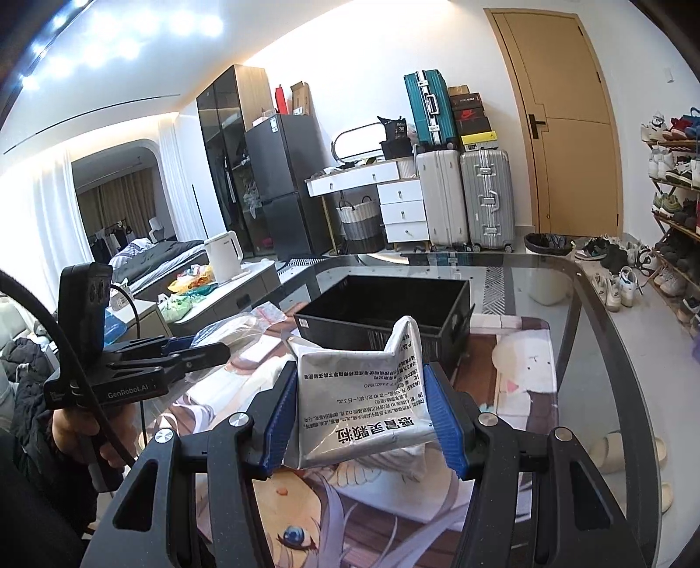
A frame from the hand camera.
### Who's farther from the camera here, the point at x=313, y=135 or the point at x=232, y=450?
[a] the point at x=313, y=135
[b] the point at x=232, y=450
[a]

### Quick one: the point at x=554, y=167 nearer the lens than the point at x=386, y=104?
[a] Yes
[b] No
[a]

### The point at x=188, y=108 and the point at x=232, y=450: distance?
[a] 3.9 meters
[b] 2.1 meters
[a]

### Length of the straight line joining the point at x=313, y=135 and the point at x=261, y=350?
[a] 11.1 meters
[b] 5.1 meters
[c] 2.4 meters
[c]

